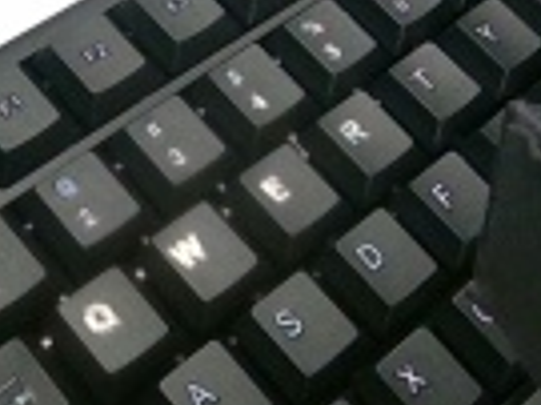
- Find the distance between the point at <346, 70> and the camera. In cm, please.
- Depth: 16.2 cm.
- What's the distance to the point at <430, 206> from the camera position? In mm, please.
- Looks like 153 mm.
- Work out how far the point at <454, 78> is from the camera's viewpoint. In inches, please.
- Around 6.6 in.
